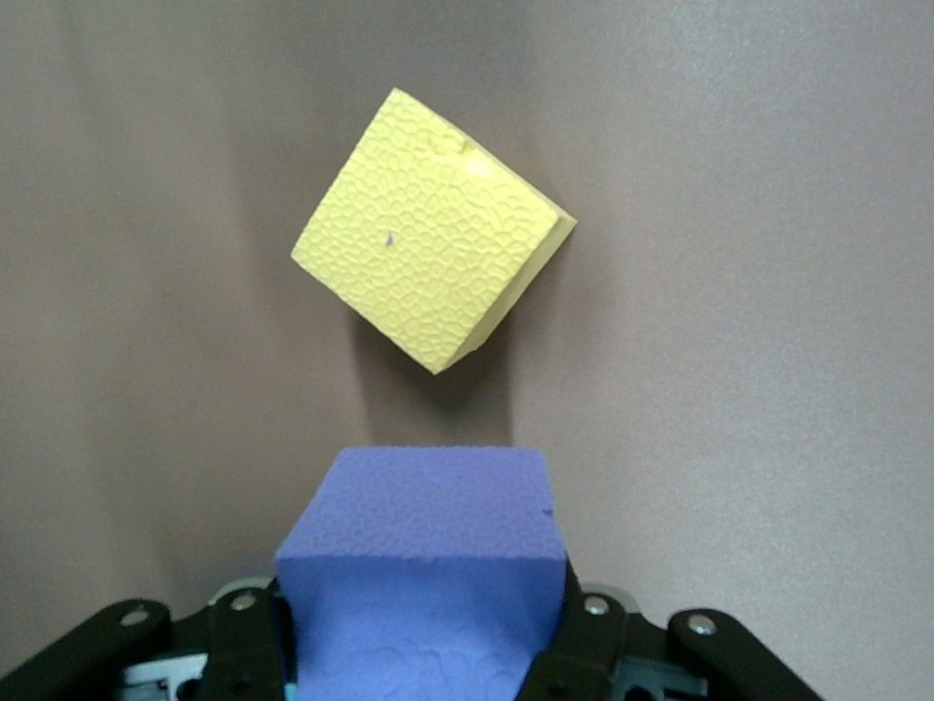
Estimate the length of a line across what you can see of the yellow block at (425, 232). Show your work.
Actual span ≈ 5.8 cm
Edges: (362, 314), (488, 152)
Span in pixels = √((488 - 362)² + (314 - 152)²) = 205 px
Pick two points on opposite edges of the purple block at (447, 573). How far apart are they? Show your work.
Actual span ≈ 5.7 cm
Edges: (278, 573), (564, 573)
Span in pixels = 564 - 278 = 286 px
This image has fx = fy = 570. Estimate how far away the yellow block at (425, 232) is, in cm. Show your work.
Distance from the camera = focal length · actual span / span in pixels = 570 · 5.8 / 205 = 16.1 cm
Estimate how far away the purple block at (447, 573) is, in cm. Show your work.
Distance from the camera = focal length · actual span / span in pixels = 570 · 5.7 / 286 = 11.4 cm
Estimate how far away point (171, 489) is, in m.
0.277
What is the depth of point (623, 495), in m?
0.225
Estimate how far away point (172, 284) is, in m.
0.255
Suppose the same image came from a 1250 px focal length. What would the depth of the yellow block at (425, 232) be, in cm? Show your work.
Distance from the camera = focal length · actual span / span in pixels = 1250 · 5.8 / 205 = 35.4 cm
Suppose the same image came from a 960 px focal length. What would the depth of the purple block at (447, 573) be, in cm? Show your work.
Distance from the camera = focal length · actual span / span in pixels = 960 · 5.7 / 286 = 19.1 cm
